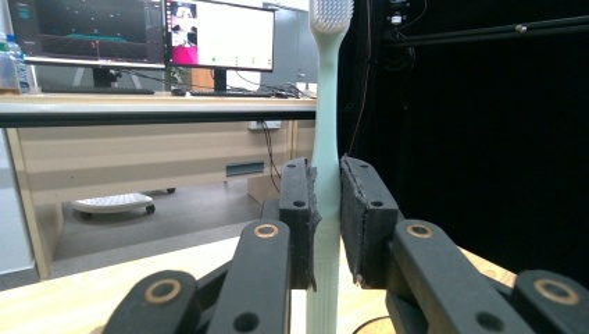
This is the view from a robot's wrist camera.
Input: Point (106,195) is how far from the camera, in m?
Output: 1.29 meters
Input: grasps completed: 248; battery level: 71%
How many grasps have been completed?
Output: 248 grasps
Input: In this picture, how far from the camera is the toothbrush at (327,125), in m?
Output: 0.11 meters
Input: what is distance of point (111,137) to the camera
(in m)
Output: 1.24 meters
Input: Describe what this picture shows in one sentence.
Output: A black two-fingered gripper holds a pale green-blue toothbrush upright over a light wooden surface, with a desk and two monitors in the background.
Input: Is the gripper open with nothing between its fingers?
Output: No, it is holding something between its fingers.
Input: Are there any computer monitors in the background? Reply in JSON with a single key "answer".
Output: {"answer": "yes"}
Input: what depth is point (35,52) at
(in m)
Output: 1.37 meters
